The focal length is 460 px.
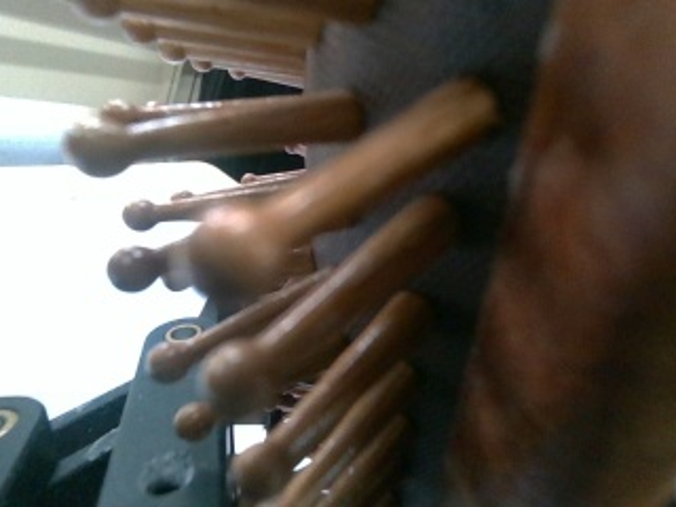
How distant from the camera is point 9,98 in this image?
1374 mm

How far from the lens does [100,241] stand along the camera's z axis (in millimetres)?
385

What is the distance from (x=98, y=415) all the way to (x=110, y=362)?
0.239 m

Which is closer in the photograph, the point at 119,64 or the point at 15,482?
the point at 15,482

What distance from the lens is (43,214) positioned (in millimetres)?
385

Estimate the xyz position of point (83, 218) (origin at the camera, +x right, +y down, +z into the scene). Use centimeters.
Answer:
(-22.8, -3.1, 40.5)

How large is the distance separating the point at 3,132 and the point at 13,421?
1759 millimetres

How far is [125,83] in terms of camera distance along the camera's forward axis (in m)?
1.559

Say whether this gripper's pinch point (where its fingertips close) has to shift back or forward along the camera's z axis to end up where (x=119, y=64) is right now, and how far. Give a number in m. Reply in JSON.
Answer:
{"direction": "forward", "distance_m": 1.402}

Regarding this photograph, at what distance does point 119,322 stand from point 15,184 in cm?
20.5

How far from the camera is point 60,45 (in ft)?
4.469

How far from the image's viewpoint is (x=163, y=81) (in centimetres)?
165.0

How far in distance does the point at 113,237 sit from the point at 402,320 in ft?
1.293

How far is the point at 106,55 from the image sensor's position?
1.471 metres

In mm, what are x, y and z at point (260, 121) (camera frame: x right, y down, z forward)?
(-10, -17, 60)

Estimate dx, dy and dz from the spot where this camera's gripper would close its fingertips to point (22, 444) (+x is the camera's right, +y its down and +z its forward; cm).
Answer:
(-5.1, 2.4, -5.1)

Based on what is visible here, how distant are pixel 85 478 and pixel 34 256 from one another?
1.101ft

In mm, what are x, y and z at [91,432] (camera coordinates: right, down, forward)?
(-41, 29, 74)

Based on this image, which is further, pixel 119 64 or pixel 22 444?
pixel 119 64

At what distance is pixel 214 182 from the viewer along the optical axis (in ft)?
1.973

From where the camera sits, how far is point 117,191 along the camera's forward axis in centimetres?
47.3

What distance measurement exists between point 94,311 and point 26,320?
0.041 metres

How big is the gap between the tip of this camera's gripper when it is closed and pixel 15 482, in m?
0.078
